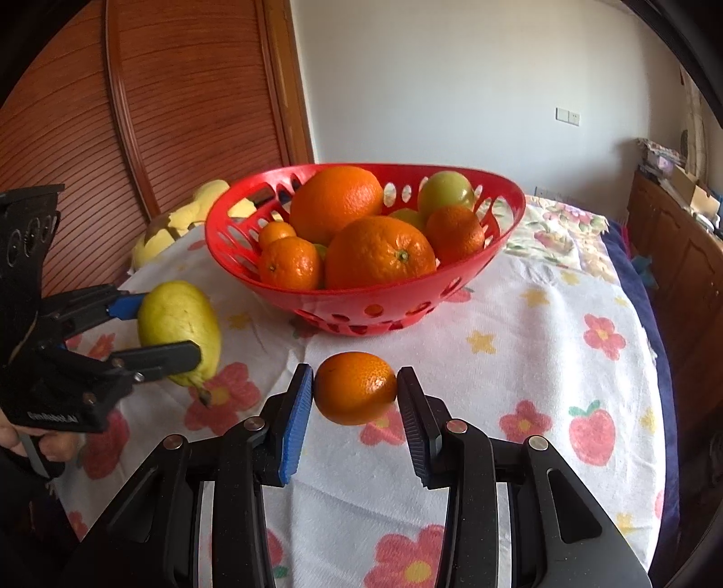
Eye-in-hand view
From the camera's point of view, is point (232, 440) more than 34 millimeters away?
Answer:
Yes.
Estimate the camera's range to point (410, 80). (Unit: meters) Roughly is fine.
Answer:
Roughly 1.42 meters.
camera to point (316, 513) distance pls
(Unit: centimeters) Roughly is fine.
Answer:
Roughly 12 centimeters.
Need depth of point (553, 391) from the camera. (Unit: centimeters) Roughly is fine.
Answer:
Roughly 15 centimeters.
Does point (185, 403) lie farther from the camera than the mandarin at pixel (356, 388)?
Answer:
Yes.
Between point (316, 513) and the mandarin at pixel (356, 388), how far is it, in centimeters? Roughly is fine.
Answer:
Roughly 9 centimeters.
